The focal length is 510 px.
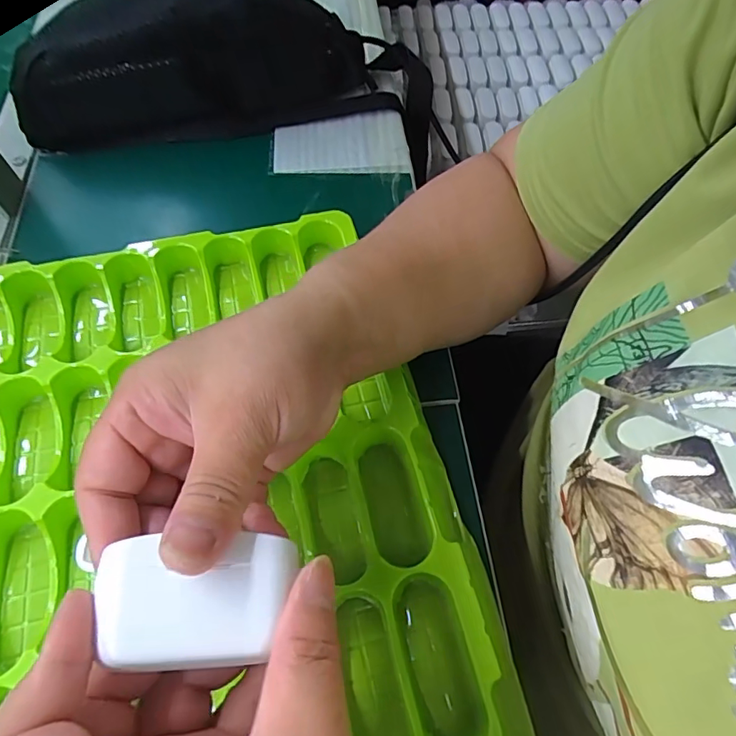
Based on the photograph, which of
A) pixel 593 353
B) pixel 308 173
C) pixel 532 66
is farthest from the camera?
pixel 532 66

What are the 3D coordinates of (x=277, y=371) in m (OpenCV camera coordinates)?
(-0.034, 0.001, 0.190)

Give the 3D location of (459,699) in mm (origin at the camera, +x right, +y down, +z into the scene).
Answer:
(43, 155, 241)

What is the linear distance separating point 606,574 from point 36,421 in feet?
1.022

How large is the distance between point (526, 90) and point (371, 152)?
0.424m

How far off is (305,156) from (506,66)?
0.478 metres

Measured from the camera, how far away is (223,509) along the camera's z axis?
0.172 meters

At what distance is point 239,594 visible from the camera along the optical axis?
169 millimetres

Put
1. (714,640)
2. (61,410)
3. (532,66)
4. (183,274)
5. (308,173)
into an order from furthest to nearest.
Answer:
(532,66) → (308,173) → (183,274) → (61,410) → (714,640)

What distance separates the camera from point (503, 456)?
0.432m

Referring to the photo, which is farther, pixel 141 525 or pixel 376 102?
pixel 376 102

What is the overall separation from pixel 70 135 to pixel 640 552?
18.57 inches

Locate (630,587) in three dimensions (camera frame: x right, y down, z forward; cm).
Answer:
(10.2, 8.5, 20.0)

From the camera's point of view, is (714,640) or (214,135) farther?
(214,135)

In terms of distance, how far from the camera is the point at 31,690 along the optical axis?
0.454ft

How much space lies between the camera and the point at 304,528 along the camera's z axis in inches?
10.94

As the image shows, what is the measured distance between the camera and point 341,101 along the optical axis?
0.429 m

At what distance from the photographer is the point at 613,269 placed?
252 millimetres

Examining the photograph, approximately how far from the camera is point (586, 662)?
0.739ft

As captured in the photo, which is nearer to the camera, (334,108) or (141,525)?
(141,525)

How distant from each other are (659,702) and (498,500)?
21.6 centimetres

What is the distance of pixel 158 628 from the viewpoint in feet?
0.520

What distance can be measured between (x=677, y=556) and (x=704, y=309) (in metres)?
0.091
